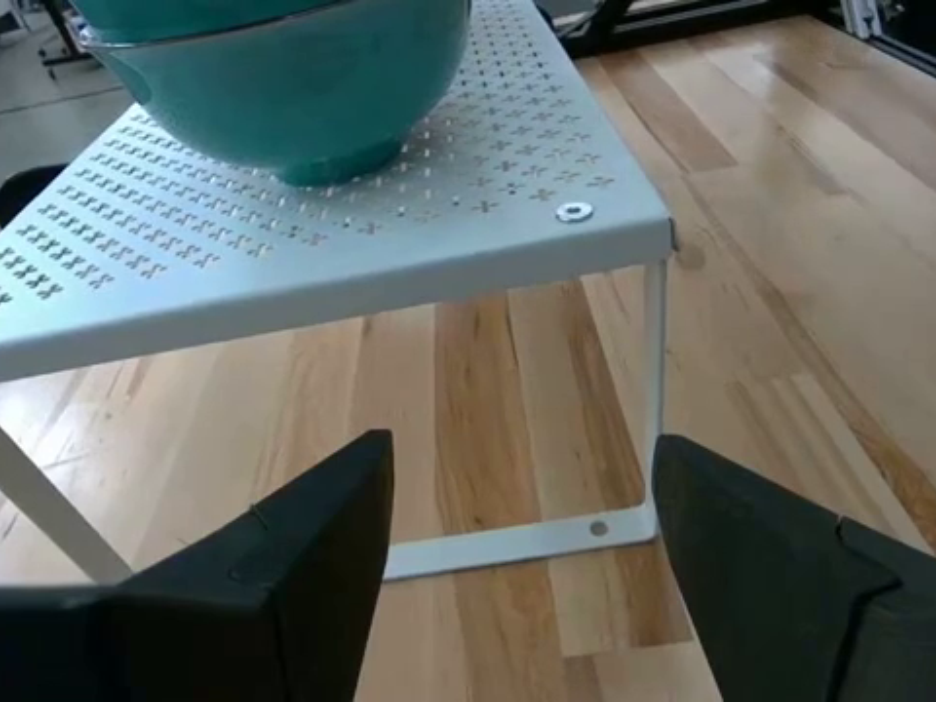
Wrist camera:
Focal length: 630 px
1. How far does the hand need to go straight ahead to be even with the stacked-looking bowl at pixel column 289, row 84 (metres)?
Roughly 0.072 m.
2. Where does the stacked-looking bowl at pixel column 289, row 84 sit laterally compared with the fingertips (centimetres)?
Around 5.7 cm left.
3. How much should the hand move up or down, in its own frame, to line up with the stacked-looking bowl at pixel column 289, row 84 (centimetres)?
Move 6.5 cm up.
